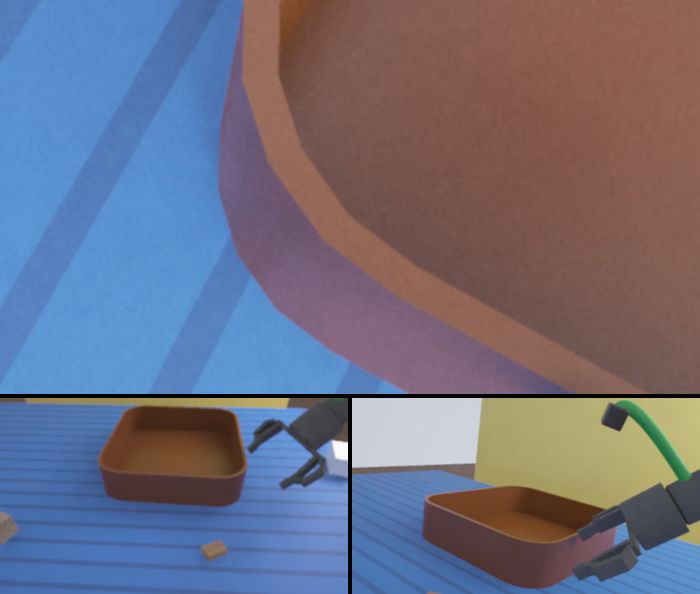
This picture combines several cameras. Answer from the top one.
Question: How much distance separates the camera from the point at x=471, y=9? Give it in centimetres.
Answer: 25.0 cm

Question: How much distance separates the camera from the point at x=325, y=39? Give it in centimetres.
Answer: 24.0 cm

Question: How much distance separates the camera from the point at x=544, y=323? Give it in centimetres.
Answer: 22.9 cm

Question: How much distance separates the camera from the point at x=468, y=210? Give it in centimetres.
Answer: 23.4 cm

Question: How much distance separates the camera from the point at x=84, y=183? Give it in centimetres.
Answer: 22.0 cm

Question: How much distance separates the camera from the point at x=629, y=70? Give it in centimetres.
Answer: 25.4 cm

